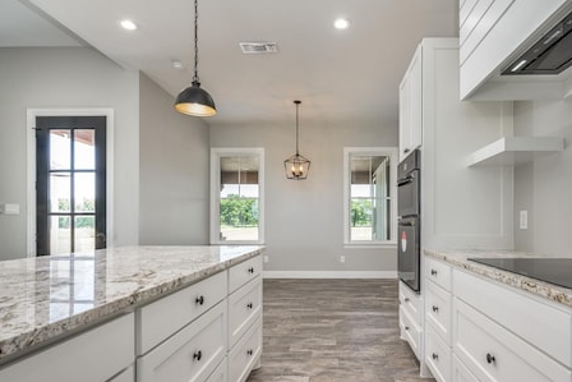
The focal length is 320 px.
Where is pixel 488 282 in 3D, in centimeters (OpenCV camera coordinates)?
(81, 37, 115)

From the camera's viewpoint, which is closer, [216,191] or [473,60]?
[473,60]

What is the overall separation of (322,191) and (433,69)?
12.5 feet

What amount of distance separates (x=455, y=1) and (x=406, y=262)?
210cm

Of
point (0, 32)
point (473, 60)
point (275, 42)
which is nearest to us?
point (473, 60)

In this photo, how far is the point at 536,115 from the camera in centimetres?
181

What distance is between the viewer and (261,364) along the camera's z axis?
231cm

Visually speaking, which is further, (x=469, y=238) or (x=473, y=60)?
(x=469, y=238)

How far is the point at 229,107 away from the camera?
17.7 feet

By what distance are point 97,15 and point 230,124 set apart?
10.3 ft

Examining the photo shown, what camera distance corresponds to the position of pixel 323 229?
5.81 m

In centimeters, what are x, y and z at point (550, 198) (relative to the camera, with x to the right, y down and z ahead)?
(153, 4, 165)

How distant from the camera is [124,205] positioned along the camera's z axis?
4074 mm

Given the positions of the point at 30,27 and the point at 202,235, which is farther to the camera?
the point at 202,235

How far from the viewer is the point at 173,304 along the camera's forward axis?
3.65 feet

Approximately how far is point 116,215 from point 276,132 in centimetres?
302

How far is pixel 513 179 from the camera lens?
2.02 meters

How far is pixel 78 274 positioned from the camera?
4.04ft

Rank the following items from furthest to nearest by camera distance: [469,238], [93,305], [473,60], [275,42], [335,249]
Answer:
[335,249]
[275,42]
[469,238]
[473,60]
[93,305]

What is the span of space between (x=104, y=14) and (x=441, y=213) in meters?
3.24

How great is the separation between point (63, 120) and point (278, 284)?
353 centimetres

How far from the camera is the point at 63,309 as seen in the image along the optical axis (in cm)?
75

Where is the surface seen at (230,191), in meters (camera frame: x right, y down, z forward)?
(-0.98, 0.03, 6.29)
